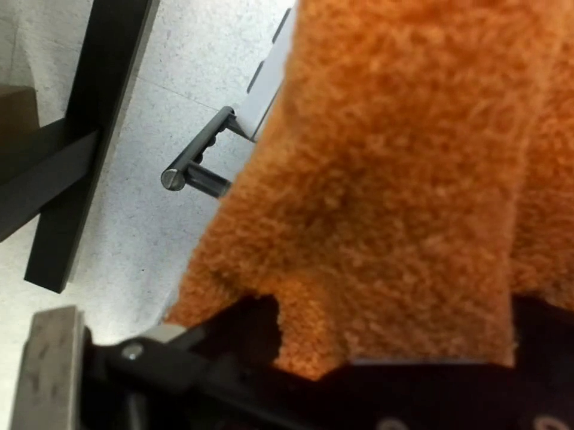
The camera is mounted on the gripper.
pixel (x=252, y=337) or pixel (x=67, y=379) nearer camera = pixel (x=67, y=379)
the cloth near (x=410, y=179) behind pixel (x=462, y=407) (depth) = 0.8 inches
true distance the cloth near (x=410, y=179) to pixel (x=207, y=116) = 25.6 inches
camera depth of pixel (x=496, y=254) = 3.9 inches
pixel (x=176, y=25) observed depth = 26.0 inches
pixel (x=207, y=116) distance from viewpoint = 28.0 inches
